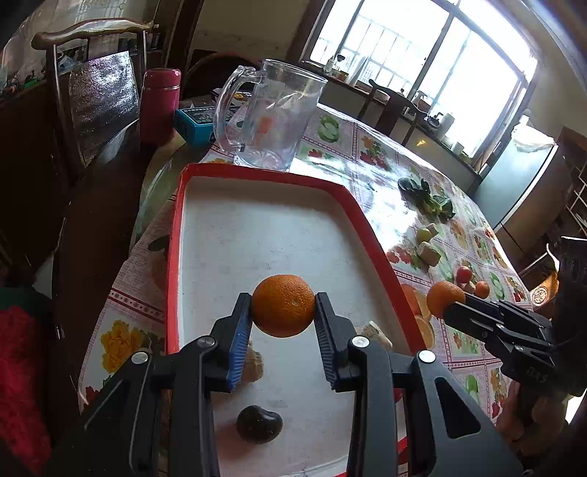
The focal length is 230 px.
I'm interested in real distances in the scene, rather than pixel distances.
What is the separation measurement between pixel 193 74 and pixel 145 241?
5.889 ft

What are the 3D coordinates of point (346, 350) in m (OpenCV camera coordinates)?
(0.024, 0.041, 0.076)

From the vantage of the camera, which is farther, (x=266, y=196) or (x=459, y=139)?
(x=459, y=139)

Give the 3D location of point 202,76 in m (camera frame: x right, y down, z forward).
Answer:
(-0.605, -1.250, 1.311)

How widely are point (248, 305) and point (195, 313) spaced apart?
7.0 centimetres

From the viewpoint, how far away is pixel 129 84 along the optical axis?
0.406 metres

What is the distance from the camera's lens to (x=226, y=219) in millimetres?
222

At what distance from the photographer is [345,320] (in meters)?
0.095

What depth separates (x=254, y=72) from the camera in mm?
186

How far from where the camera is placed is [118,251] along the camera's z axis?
18.7 centimetres

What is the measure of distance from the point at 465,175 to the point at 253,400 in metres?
2.152

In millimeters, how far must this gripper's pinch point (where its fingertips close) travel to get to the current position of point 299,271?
82

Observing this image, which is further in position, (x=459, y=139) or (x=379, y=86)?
(x=459, y=139)

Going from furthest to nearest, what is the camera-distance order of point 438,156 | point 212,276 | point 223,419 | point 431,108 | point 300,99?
point 438,156 > point 431,108 > point 300,99 > point 212,276 > point 223,419

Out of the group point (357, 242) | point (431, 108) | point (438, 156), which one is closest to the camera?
point (357, 242)

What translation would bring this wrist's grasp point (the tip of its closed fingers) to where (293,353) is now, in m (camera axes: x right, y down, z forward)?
(0.009, 0.052, 0.028)

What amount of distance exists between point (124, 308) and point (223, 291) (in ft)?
0.270

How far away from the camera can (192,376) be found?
0.060 meters

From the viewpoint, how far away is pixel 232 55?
120.3 cm

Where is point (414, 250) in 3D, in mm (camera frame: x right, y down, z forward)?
(207, 14, 312)

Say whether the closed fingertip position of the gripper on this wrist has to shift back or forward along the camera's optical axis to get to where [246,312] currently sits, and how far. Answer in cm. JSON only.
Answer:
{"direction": "back", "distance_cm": 2.7}

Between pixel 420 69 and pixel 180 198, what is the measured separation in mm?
1936

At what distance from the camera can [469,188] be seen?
1.455m

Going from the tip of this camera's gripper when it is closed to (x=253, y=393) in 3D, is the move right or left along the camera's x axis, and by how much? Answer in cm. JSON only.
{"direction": "left", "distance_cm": 1.9}

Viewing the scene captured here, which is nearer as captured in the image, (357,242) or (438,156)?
(357,242)

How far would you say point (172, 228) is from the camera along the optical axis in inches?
6.18

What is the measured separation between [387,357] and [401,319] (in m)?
0.155
